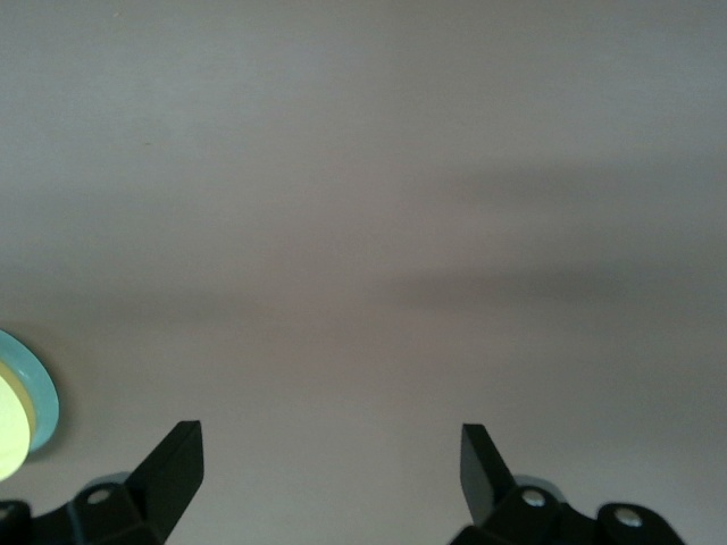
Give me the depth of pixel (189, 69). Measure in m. Depth: 0.365 m.
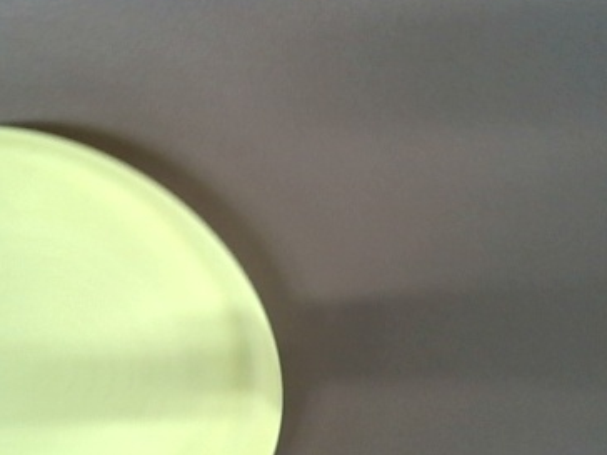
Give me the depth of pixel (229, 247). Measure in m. Depth: 0.215 m.
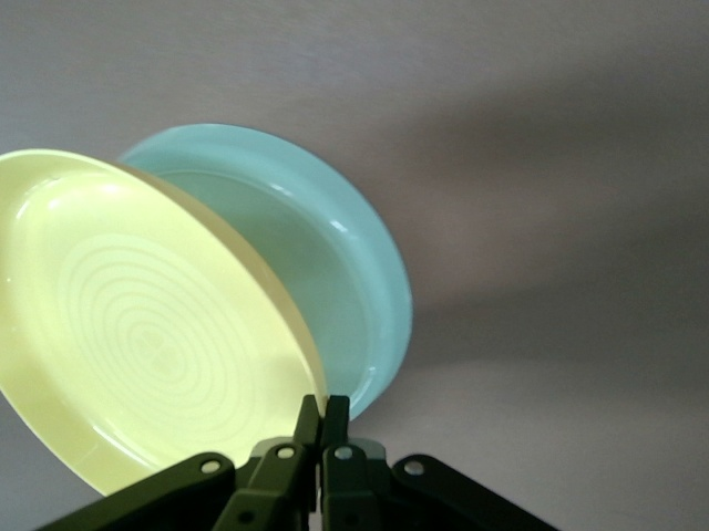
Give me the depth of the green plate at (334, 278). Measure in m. Depth: 0.193 m.
